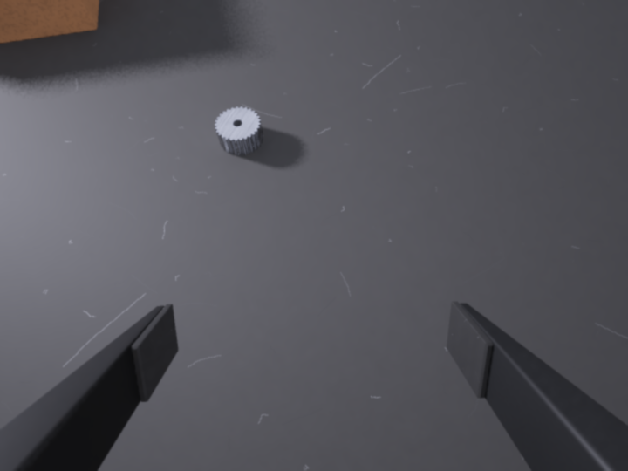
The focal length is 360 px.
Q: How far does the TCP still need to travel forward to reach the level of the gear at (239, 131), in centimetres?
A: 11.2 cm
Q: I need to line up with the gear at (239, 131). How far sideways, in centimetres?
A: left 4.1 cm
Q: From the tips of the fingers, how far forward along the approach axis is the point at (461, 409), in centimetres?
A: 2.1 cm
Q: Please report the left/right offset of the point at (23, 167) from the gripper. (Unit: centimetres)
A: left 16.7 cm
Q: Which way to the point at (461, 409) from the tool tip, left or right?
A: right
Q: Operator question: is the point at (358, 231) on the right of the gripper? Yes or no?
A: yes
